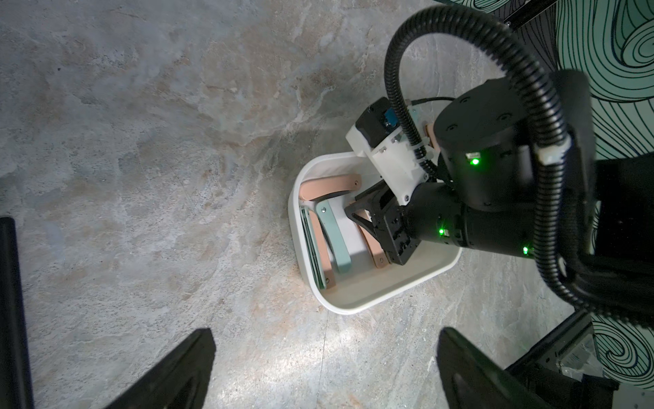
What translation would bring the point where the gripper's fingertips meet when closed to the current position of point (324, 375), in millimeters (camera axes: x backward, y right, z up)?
(-190, 2, -143)

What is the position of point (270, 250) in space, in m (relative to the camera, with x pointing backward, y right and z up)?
(-0.277, -0.063, -0.047)

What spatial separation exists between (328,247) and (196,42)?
28.3cm

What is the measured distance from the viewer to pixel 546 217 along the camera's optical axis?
0.123m

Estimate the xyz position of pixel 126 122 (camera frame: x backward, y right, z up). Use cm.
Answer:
(-23.3, -19.9, 8.2)

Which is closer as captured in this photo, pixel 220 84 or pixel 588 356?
pixel 220 84

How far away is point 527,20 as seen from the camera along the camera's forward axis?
612mm

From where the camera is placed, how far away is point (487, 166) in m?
0.139

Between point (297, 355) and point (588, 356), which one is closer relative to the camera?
point (297, 355)

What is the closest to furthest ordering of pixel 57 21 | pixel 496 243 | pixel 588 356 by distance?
pixel 496 243
pixel 57 21
pixel 588 356

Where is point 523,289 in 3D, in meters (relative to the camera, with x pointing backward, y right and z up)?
(-0.484, 0.425, -0.160)

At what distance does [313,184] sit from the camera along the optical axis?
29.9cm

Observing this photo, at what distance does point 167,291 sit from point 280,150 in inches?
7.54

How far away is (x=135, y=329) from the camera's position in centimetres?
21.6

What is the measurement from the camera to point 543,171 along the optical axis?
0.373 feet

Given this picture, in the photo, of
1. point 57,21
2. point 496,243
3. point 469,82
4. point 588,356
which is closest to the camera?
point 496,243

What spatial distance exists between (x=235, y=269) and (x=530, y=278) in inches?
23.96

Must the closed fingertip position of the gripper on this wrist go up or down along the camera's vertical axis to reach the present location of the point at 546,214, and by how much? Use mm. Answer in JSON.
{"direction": "up", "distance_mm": 48}

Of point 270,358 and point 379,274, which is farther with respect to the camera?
point 379,274

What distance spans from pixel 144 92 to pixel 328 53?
0.818ft

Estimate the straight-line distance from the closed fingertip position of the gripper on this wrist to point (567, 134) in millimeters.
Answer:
141

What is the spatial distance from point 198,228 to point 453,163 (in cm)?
24.6

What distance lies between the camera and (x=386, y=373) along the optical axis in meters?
0.322

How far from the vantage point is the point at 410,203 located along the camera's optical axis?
0.236 meters

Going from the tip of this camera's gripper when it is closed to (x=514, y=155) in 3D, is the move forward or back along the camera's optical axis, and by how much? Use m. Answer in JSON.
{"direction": "forward", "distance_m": 0.035}

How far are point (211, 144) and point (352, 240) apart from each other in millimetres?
212

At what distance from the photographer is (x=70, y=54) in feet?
0.724
